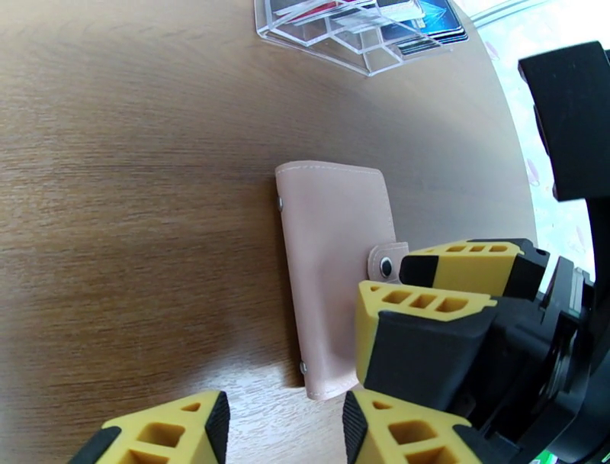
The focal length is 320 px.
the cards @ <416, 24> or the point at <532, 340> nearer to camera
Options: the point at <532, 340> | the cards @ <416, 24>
the point at <532, 340>

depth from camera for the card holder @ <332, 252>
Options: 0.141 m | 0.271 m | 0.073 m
0.141 m

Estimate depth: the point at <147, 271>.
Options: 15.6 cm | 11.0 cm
11.0 cm

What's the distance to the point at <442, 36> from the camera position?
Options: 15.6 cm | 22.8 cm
15.6 cm

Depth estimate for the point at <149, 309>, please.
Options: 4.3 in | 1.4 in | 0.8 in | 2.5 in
4.3 in

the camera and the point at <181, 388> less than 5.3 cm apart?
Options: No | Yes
No

